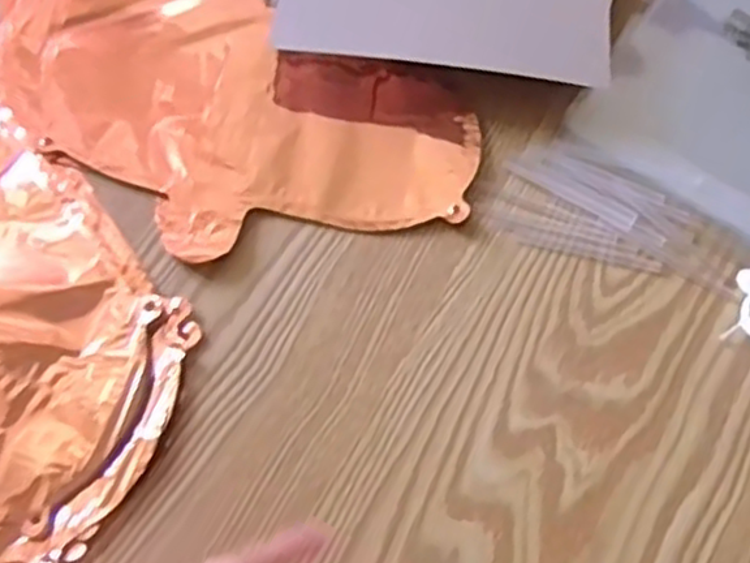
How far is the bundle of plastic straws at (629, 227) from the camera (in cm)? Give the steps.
Edge pixels: (488, 189), (749, 257)
True size ≈ 14.8 cm
Size in pixels = √((749 − 488)² + (257 − 189)²) = 270 px
Focal length ≈ 860 px
Distance from the camera = focal length × true size / size in pixels = 860 × 14.8 / 270 = 47.1 cm
